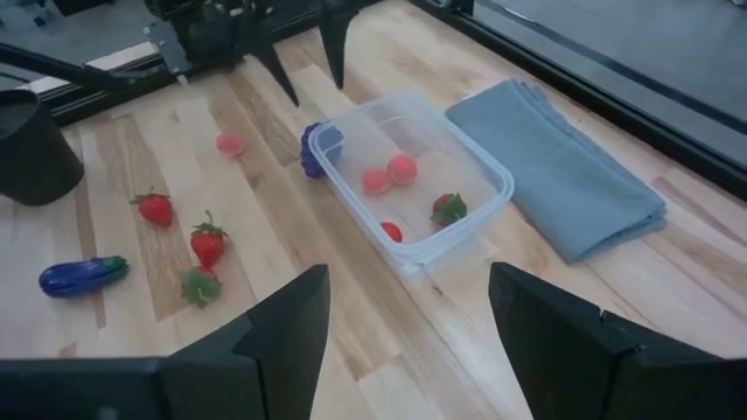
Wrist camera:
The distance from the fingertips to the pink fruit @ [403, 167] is 309 mm.
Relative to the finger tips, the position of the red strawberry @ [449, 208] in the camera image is higher.
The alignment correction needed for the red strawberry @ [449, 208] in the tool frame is 59 mm to the right and 67 mm down.
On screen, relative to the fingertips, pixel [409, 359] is lower.
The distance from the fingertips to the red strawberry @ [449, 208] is 259 mm.
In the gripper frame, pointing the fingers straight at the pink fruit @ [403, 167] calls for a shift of 18 mm to the right and 43 mm down.
